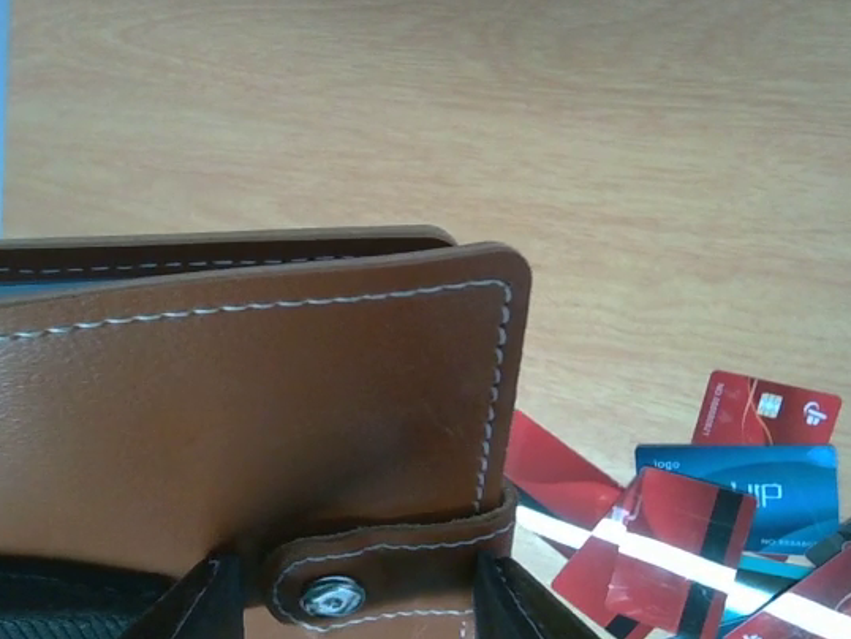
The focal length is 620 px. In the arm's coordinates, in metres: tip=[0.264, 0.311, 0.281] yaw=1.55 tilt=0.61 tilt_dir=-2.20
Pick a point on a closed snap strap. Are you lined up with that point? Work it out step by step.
Closed snap strap: pixel (382, 571)
Going straight down, the gripper lands at: (357, 589)
Offset right in the image ≈ 0.005 m
Offset up in the image ≈ 0.004 m
Image right, in the arm's axes = (cos(yaw), sin(yaw)) = (cos(1.55), sin(1.55)) = (0.021, 1.000)
Image up, in the arm's axes = (-sin(yaw), cos(yaw)) = (-1.000, 0.021)
Move = offset right × image right + offset up × image up = 0.005 × (0.021, 1.000) + 0.004 × (-1.000, 0.021) = (-0.004, 0.005) m
Target = tip + move = (0.264, 0.311) + (-0.004, 0.005) = (0.260, 0.316) m
Length of the move = √((-0.004)² + 0.005²) = 0.006 m
Lined up (within 0.02 m)? 0.006 < 0.02, so yes
